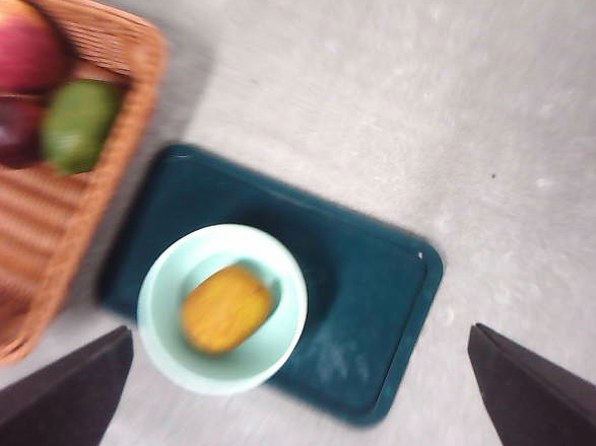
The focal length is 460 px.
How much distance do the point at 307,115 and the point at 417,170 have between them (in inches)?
4.29

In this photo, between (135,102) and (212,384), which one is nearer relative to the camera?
(212,384)

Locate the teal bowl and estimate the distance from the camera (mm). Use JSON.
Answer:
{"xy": [161, 303], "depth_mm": 347}

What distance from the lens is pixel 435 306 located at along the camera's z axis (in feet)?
1.23

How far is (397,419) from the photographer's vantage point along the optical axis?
0.37 metres

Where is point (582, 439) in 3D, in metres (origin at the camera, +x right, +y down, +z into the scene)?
(0.050, 0.038, 0.079)

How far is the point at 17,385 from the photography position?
0.296 ft

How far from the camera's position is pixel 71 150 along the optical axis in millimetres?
363

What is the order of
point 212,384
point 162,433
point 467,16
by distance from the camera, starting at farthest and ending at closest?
point 467,16 → point 162,433 → point 212,384

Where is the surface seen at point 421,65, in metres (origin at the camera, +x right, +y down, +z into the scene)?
(0.109, -0.139, 0.406)

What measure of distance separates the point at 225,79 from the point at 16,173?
0.20 metres

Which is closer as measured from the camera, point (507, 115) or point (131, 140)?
point (131, 140)

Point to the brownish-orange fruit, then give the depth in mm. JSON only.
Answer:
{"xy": [226, 308], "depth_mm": 345}

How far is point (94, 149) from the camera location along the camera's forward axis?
36.7cm

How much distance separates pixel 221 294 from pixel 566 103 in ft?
1.08

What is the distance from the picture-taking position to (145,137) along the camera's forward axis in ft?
1.37

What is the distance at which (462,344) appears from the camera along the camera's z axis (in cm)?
37.0

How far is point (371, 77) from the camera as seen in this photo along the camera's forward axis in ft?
1.34

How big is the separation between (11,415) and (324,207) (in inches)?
12.72
